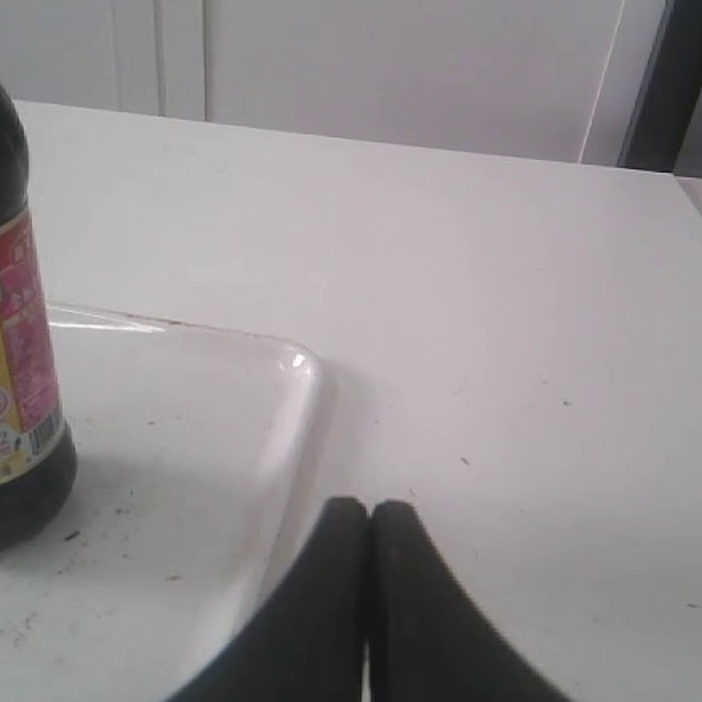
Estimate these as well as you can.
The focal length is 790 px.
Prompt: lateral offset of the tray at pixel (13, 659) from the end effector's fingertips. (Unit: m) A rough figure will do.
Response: left 0.12 metres

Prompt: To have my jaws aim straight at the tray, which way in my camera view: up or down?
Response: down

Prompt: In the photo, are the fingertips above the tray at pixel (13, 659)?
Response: yes

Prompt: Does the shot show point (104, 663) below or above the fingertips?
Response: below

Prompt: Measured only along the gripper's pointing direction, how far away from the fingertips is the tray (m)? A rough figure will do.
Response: ~0.12 metres

